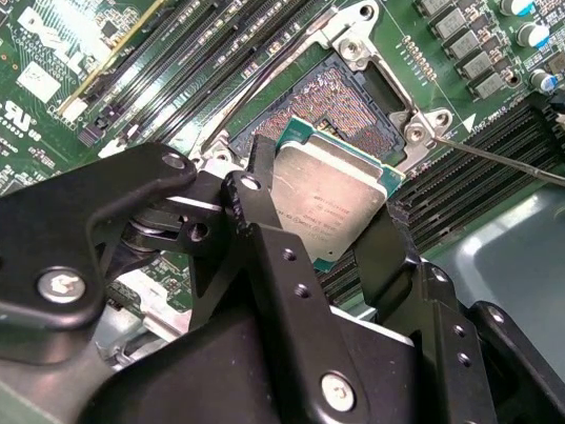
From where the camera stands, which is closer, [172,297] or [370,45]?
[370,45]

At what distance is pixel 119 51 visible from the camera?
0.163 meters

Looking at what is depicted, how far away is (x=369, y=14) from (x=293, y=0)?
0.030 m

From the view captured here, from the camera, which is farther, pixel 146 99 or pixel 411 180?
pixel 411 180

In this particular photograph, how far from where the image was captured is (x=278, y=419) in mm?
62

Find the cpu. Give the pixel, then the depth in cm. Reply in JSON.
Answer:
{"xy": [330, 187], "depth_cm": 13.9}

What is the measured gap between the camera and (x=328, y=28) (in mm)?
157

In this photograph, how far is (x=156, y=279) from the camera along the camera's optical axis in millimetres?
223

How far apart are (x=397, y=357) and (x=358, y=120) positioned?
114mm

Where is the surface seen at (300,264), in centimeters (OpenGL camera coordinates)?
(0.4, -1.1, -8.7)

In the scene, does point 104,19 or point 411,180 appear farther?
point 411,180

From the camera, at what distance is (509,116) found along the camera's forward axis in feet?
0.581

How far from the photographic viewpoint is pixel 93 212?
80 mm

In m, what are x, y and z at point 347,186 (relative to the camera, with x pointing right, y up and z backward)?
(0.022, 0.008, -0.138)

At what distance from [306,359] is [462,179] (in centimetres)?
15.6

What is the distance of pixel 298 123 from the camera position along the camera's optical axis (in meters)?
0.133

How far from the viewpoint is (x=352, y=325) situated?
3.48 inches

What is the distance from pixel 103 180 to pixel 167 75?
91mm
